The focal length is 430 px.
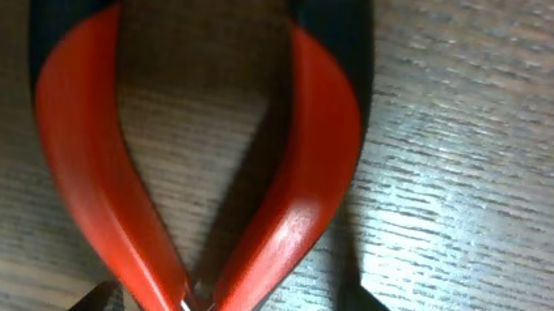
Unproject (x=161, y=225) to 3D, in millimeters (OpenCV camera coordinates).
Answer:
(-24, 14, 85)

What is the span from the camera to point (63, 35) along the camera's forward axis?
0.058 meters

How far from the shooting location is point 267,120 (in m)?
0.076

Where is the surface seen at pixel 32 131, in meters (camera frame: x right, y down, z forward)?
(-0.046, -0.005, 0.076)

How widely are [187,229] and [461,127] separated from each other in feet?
0.183

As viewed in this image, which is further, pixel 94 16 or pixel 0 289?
pixel 0 289

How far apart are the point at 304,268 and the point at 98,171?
0.050 m

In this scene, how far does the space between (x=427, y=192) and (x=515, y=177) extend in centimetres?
1.6

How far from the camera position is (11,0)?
63 mm

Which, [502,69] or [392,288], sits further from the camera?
[392,288]

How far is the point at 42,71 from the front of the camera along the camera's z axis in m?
0.060

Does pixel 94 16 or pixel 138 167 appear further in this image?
pixel 138 167

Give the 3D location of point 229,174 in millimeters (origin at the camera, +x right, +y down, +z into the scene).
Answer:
(-9, 4, 82)

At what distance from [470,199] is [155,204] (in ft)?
0.204

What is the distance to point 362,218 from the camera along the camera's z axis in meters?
0.089

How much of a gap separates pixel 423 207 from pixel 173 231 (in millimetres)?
51

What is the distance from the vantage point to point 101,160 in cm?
6.7

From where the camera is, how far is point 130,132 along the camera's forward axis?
0.250 ft

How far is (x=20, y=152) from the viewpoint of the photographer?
7.8cm

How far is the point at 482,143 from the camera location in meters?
0.080

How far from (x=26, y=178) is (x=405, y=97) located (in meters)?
0.074
